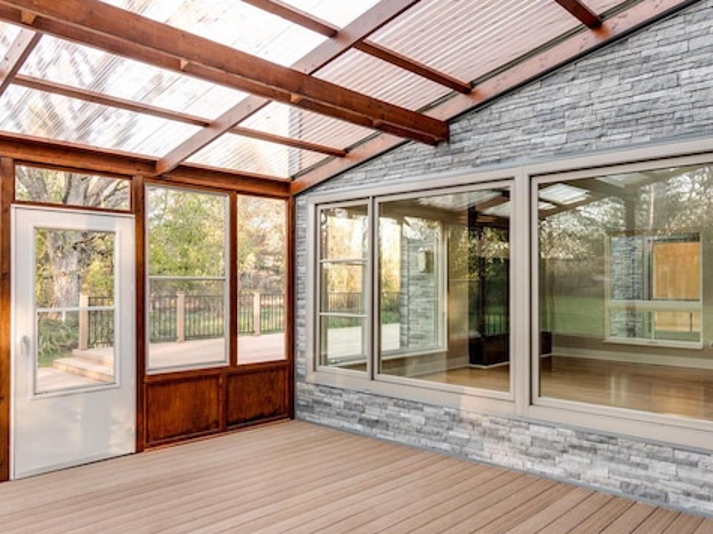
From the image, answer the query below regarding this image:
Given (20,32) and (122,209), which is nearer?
(20,32)

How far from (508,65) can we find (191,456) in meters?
4.25

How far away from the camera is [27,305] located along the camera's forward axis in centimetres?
460

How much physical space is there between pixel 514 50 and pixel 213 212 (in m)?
3.24

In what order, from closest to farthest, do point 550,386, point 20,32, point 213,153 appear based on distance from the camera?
point 20,32 → point 550,386 → point 213,153

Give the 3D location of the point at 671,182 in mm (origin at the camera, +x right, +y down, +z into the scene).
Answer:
(2171, -583, 3987)

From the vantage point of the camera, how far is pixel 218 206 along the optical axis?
19.5 feet

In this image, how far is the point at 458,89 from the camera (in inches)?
190

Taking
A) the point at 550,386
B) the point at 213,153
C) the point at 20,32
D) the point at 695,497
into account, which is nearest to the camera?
the point at 20,32

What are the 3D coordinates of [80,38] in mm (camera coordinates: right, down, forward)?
(-1428, -1183, 3008)

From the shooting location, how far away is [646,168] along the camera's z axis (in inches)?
160

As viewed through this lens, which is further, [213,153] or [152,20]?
[213,153]

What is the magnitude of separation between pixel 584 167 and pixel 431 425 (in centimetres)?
256

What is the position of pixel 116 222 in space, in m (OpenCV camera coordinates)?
(-2.14, -0.39, 5.17)

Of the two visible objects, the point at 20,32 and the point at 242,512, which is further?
the point at 242,512

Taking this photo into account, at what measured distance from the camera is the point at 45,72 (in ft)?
12.1

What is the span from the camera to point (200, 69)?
348 cm

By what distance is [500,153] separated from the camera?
4810 millimetres

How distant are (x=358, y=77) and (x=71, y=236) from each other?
9.03 feet

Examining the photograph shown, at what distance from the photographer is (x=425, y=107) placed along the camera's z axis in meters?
5.12

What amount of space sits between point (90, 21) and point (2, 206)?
2285 mm

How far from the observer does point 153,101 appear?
4250 millimetres

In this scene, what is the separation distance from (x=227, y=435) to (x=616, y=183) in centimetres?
423
